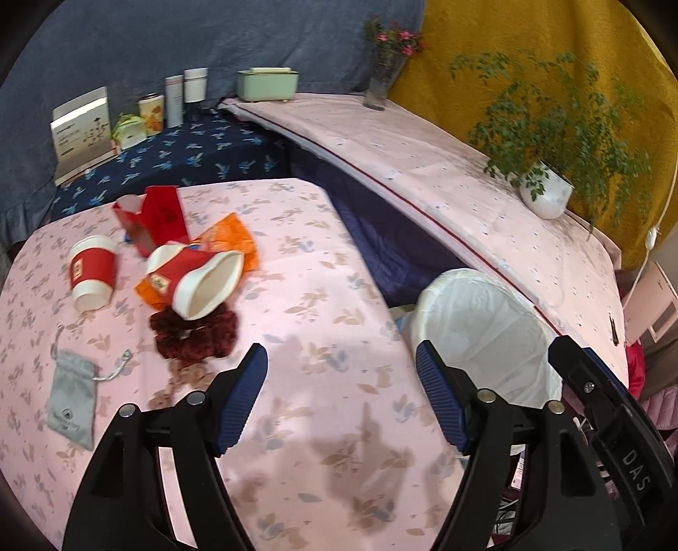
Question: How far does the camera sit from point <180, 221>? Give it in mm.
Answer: 269 millimeters.

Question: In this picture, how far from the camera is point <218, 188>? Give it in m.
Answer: 0.392 meters.

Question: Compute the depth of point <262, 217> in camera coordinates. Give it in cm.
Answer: 36.3 centimeters.

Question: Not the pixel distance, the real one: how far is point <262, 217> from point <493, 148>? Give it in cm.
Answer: 58.6 centimeters.

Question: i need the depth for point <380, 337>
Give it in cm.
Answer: 26.8 centimeters.

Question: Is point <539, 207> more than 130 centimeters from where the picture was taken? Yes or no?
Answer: No.

